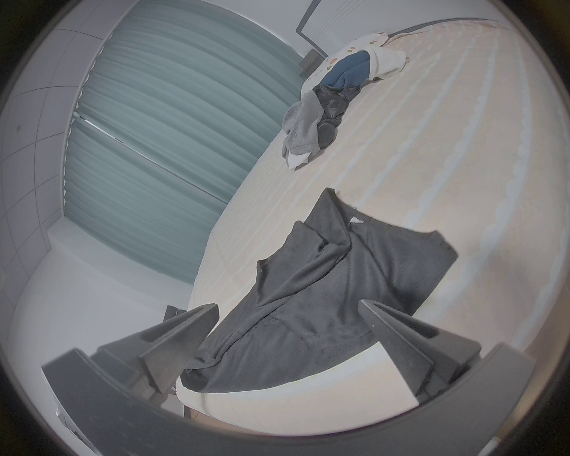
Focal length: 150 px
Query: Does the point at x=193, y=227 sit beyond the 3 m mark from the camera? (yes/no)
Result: no
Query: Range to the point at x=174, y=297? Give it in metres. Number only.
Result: 1.885
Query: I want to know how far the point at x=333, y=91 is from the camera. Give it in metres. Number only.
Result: 0.359
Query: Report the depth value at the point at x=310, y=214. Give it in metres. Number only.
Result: 0.256
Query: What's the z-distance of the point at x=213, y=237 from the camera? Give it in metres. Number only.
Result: 1.184
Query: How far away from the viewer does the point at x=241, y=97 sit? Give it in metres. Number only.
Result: 1.126
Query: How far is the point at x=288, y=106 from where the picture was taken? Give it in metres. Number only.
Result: 1.258
